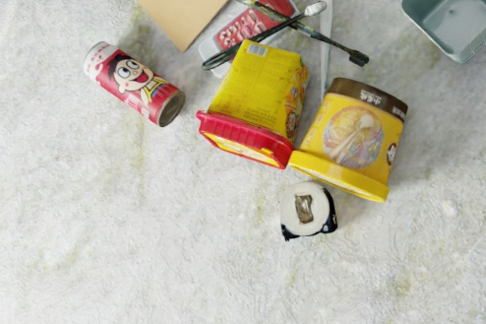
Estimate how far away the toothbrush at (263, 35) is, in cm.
110.5
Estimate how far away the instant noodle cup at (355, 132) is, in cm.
103.5
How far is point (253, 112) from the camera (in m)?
1.018
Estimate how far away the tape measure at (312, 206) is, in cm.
107.2
